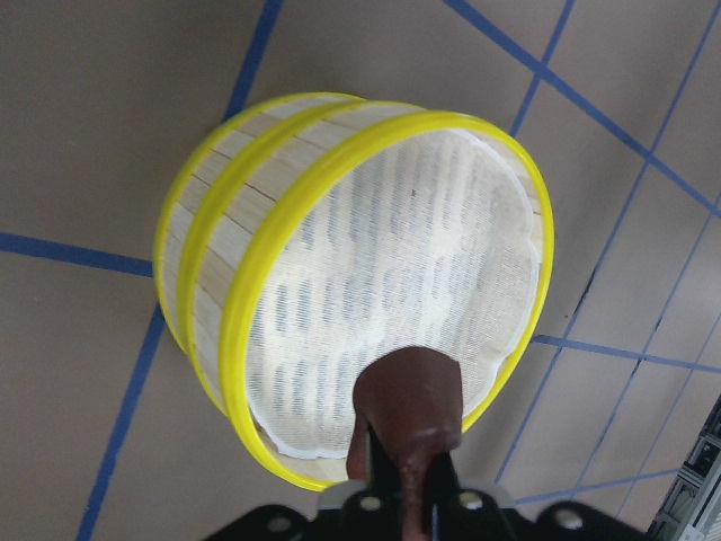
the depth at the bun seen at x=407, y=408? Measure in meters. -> Approximately 0.134 m.
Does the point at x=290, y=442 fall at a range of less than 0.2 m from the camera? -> no
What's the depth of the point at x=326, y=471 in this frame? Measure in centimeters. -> The point at x=326, y=471 sits about 30.7 cm away.
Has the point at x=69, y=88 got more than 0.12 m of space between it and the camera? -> yes
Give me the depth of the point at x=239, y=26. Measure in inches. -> 11.7 in, roughly.
